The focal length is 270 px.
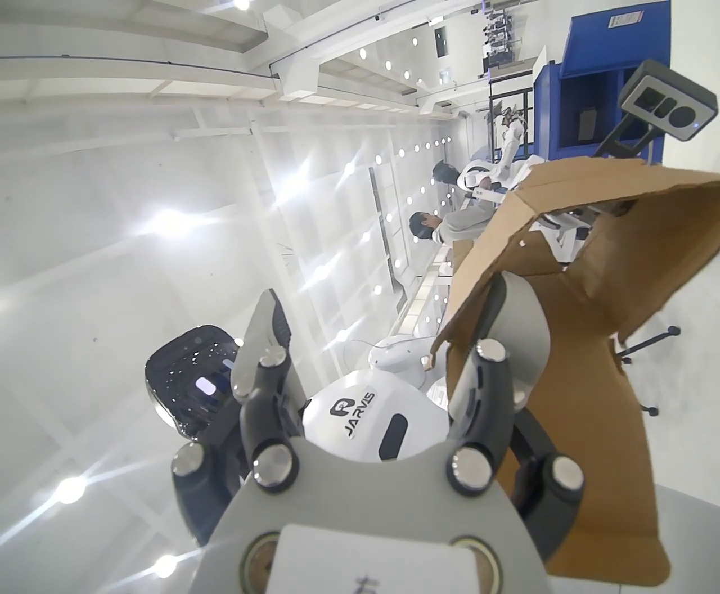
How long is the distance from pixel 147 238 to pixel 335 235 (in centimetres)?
287.1

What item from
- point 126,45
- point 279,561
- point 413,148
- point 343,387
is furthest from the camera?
point 413,148

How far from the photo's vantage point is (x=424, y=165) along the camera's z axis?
23.137 feet

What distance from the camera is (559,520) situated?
0.061m

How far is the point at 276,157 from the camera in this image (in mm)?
4145

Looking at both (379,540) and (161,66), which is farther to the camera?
(161,66)

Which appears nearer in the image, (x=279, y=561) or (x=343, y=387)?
(x=279, y=561)

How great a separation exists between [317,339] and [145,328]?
2.429 meters

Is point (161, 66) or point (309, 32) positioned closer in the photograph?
point (161, 66)

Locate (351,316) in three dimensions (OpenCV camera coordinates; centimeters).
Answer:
(-39.4, 66.9, 524.9)

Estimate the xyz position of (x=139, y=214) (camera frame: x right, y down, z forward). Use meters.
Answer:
(-2.712, -0.772, 2.899)

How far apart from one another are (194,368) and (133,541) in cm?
404.8

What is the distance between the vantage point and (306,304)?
4.451 metres

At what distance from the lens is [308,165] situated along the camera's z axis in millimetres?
4599

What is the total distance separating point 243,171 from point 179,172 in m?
0.861

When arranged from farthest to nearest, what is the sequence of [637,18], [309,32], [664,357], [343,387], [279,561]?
1. [309,32]
2. [664,357]
3. [637,18]
4. [343,387]
5. [279,561]

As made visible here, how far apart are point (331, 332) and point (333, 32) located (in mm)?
4779

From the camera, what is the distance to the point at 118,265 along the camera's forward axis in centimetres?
271.7

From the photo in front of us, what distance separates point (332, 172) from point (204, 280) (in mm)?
2967

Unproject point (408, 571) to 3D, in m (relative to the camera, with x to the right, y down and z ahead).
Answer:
(0.006, 0.049, 0.042)

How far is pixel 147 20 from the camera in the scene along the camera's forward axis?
271.2 centimetres

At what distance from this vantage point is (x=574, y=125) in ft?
3.461

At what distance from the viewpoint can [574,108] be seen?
1023 mm
